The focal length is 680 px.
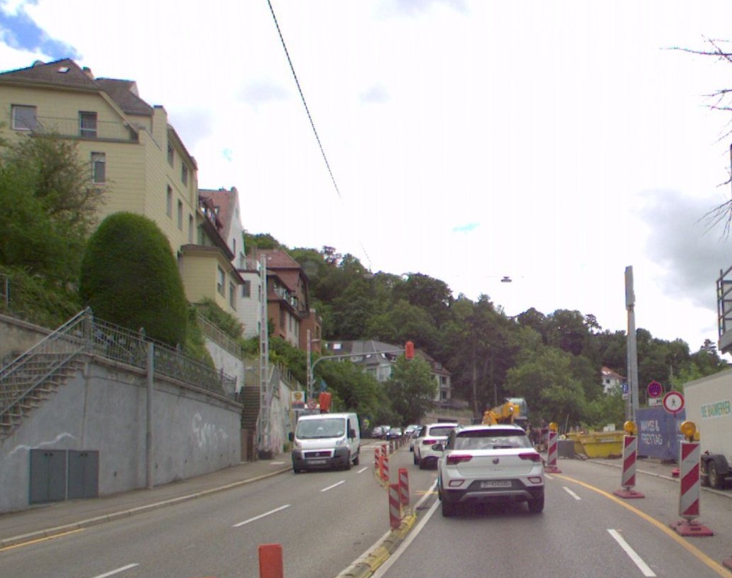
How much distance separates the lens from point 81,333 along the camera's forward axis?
59.0ft

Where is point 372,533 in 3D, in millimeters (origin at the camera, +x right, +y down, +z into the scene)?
(108, 3508, 9858)

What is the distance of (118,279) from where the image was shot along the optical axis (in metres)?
23.8

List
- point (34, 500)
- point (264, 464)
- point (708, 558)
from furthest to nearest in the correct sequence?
point (264, 464), point (34, 500), point (708, 558)

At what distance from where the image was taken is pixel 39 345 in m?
18.8

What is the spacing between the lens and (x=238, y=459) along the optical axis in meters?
29.1

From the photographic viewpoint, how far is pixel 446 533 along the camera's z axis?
9.46 m

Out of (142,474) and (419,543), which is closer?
(419,543)

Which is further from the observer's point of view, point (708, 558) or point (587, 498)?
point (587, 498)

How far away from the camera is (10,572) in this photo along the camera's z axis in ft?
30.0

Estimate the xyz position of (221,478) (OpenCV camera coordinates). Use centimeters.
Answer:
(-436, 599, 2282)

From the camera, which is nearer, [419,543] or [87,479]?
[419,543]

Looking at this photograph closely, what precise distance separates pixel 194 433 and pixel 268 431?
31.7 ft

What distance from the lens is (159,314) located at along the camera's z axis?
23769 mm

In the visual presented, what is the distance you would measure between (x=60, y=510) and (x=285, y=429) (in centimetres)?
2624

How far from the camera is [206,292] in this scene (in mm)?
49807

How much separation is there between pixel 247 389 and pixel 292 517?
26370mm

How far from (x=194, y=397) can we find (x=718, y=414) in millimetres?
16525

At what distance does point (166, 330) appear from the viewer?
23935 millimetres

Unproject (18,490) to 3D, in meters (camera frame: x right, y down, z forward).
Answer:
(-6.52, 4.01, 15.07)

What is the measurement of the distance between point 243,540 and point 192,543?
0.67 metres

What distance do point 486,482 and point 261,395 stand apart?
24.1 meters

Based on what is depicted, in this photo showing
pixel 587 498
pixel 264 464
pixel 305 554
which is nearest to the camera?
pixel 305 554
